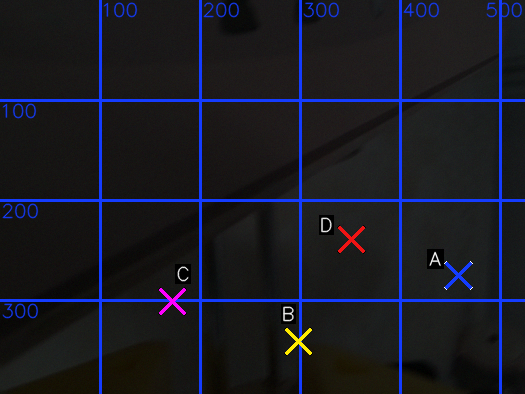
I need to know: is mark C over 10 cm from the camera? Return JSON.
{"result": true}

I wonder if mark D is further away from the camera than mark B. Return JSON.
{"result": true}

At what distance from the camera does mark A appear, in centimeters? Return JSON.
{"result_cm": 45.7}

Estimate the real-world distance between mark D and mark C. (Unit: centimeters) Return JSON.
{"result_cm": 13.6}

